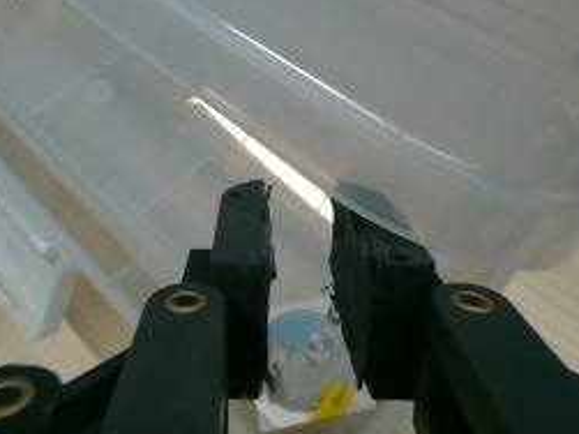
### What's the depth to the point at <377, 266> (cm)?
8

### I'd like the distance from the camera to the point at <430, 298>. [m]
0.08

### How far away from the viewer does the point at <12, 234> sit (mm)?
219

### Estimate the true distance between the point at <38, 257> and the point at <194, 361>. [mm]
171

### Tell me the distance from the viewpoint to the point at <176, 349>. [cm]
6

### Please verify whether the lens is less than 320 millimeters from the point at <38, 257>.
Yep

